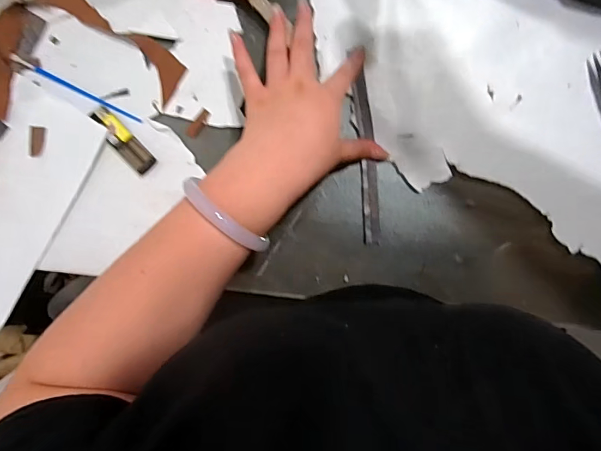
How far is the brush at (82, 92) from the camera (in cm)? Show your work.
Opposite edges: (12, 57), (142, 122)
True span across the line of sight ≈ 14.9 cm
Span in the image = sqrt((142 - 12)^2 + (122 - 57)^2) = 145 px
Focal length ≈ 410 px
Distance = focal length * true span / span in the image = 410 * 14.9 / 145 = 42.1 cm
